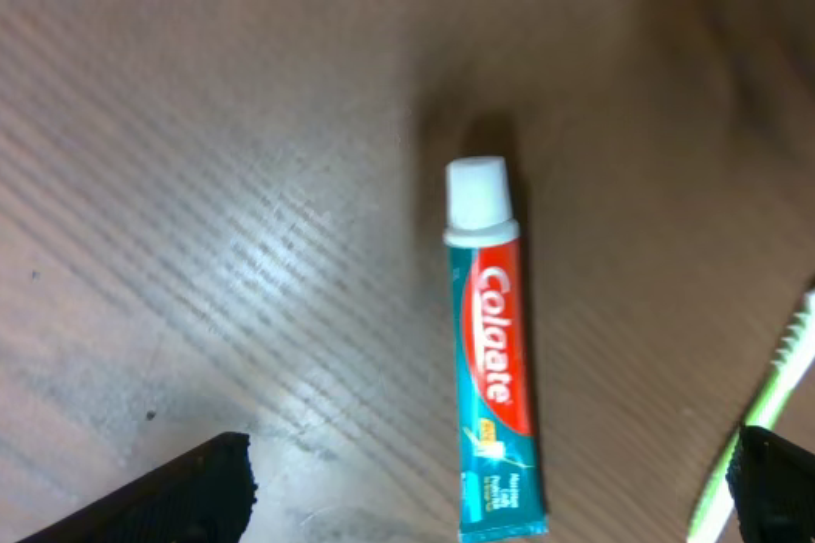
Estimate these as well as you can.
Prompt: Of the gripper's right or left sides in the wrist camera view, which one lacks the green-and-white toothbrush seen at column 803, row 348?
Response: Left.

Prompt: If a robot used the red-and-teal toothpaste tube seen at column 491, row 385's position as its estimate of where the green-and-white toothbrush seen at column 803, row 348 is, which way would that estimate be off in the image, left or right?
Response: Left.

